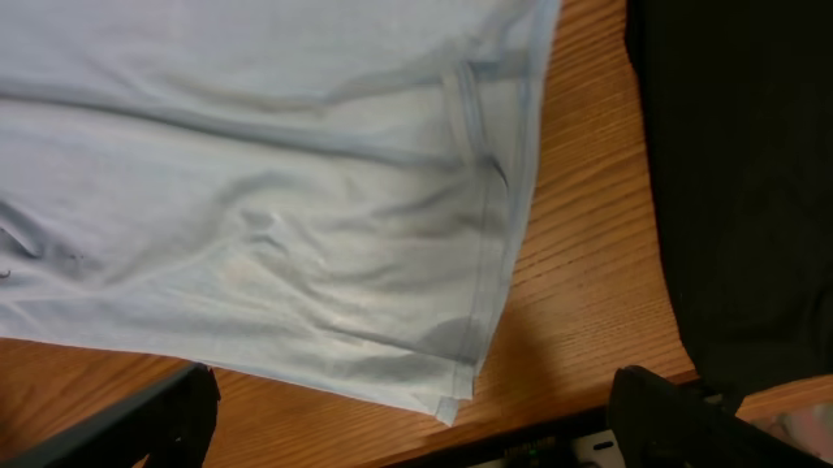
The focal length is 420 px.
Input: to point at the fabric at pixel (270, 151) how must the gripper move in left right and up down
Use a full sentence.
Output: The sideways and vertical offset from the gripper's axis to the fabric at pixel (270, 151) is 101 mm to the left and 0 mm up.
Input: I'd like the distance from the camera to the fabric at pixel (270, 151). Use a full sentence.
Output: The fabric at pixel (270, 151) sits 294 mm from the camera.
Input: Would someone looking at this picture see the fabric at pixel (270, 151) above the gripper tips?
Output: Yes.
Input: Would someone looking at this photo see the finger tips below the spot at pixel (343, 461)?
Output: No.
